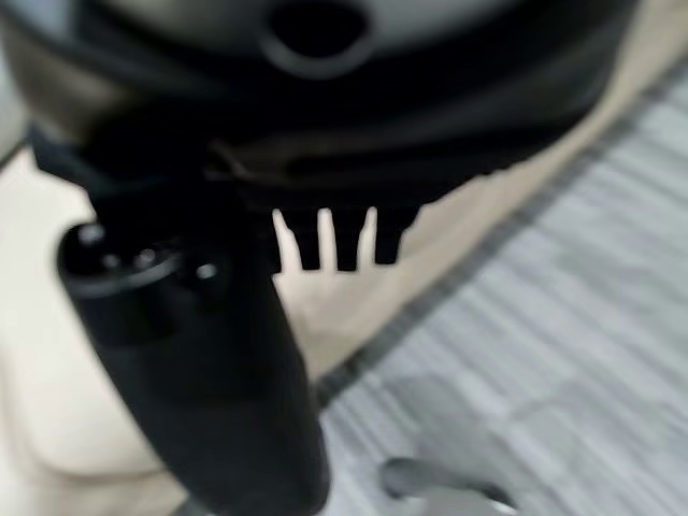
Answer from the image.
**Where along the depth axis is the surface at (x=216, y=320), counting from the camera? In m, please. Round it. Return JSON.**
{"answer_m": 0.07}

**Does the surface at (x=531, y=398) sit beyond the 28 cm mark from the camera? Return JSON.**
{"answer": true}

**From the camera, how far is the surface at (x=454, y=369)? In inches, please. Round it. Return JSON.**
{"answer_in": 26}

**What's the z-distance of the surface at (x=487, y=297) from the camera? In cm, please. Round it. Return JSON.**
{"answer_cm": 70}

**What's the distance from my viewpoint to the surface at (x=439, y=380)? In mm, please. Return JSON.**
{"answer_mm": 649}

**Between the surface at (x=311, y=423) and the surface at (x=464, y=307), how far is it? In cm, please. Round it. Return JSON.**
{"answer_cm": 65}

